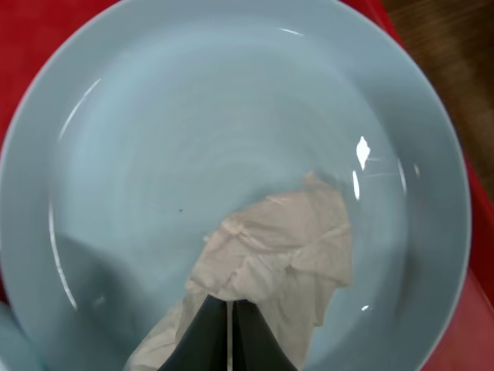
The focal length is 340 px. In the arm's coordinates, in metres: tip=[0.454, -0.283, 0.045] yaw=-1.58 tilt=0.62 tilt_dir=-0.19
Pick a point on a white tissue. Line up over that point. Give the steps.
White tissue: at (275, 259)
Where the gripper would land: (218, 285)
Gap right in the picture ≈ 0.024 m
Gap up in the picture ≈ 0.010 m
Picture right, in the arm's axes = (cos(yaw), sin(yaw)) = (cos(-1.58), sin(-1.58)) = (-0.009, -1.000)
Picture up, in the arm's axes = (-sin(yaw), cos(yaw)) = (1.000, -0.009)
Move = gap right × picture right + gap up × picture up = 0.024 × (-0.009, -1.000) + 0.010 × (1.000, -0.009) = (0.010, -0.024) m
Target = tip + move = (0.454, -0.283) + (0.010, -0.024) = (0.464, -0.307) m
Length of the move = √(0.010² + (-0.024)²) = 0.026 m
Lined up before the move (within 0.02 m)? 0.026 ≥ 0.02, so no
